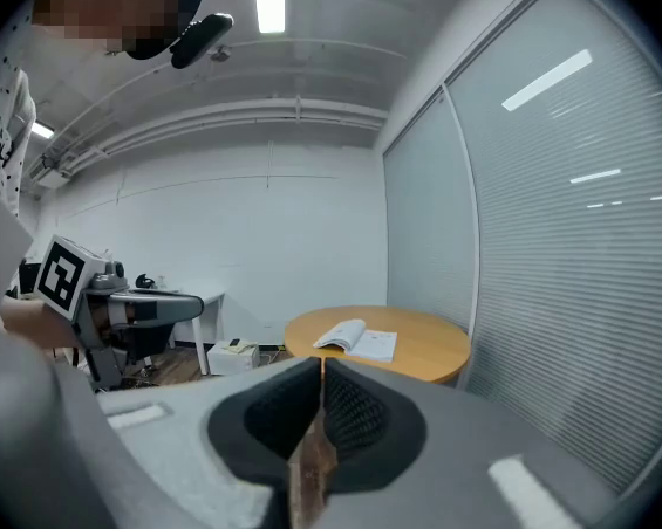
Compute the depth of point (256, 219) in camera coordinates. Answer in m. Around 2.082 meters
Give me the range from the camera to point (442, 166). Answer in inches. Around 45.8 inches
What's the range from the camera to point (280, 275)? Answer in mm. Around 2106 millimeters
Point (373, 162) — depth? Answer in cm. Around 236.0 centimeters
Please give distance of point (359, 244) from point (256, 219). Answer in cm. Around 134.8 centimeters
